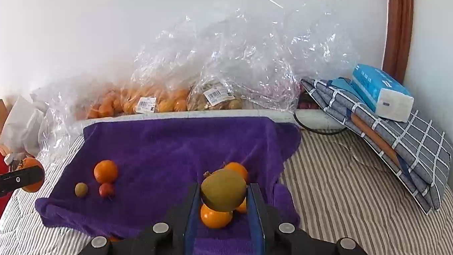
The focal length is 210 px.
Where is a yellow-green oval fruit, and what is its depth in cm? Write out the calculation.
Position in the image: (223, 189)
Opposite edges: (201, 190), (246, 190)
Size in pixels = 246 - 201 = 45 px
True size ≈ 2.5 cm
Depth = focal length · true size / size in pixels = 210 · 2.5 / 45 = 11.7 cm
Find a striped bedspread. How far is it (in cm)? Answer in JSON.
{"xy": [344, 190], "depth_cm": 23.6}
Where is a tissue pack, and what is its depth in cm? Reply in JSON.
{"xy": [388, 99], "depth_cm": 26.7}
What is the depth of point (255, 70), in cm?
36.0
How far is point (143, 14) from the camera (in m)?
0.391
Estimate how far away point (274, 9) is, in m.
0.273
